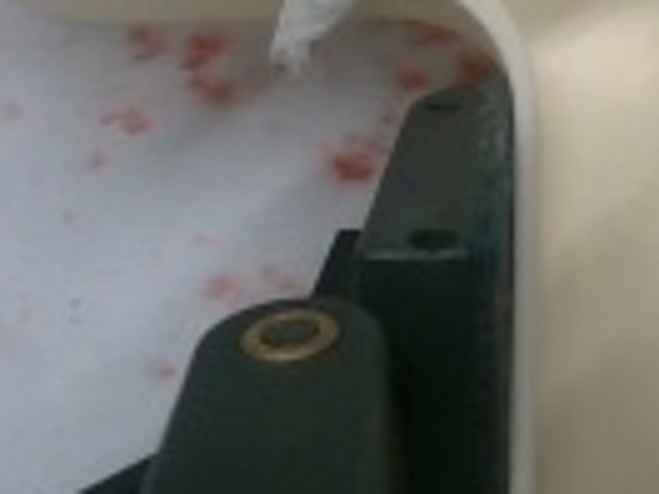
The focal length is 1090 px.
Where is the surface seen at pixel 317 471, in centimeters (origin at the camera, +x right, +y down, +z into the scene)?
(0.0, 1.2, 6.2)

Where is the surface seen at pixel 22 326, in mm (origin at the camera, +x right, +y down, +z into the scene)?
(-32, 9, 130)

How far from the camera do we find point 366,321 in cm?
7.4

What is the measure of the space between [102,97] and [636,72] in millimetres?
63

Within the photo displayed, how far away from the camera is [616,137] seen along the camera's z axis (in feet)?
0.32

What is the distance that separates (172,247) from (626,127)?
54 mm

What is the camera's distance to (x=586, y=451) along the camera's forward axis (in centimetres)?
9.3

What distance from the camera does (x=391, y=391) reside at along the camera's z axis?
7.2 cm

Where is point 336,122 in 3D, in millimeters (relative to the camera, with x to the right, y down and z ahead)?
(1, -14, 124)

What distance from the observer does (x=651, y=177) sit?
96 millimetres

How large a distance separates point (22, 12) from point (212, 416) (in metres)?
0.08

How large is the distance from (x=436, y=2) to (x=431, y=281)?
0.106 ft

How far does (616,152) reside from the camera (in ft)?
0.32

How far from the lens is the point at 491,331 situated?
0.246 ft

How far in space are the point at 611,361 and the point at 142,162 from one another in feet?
0.20

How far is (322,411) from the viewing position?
0.219 ft

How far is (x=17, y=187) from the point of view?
13.2 centimetres

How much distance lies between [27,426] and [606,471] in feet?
0.22
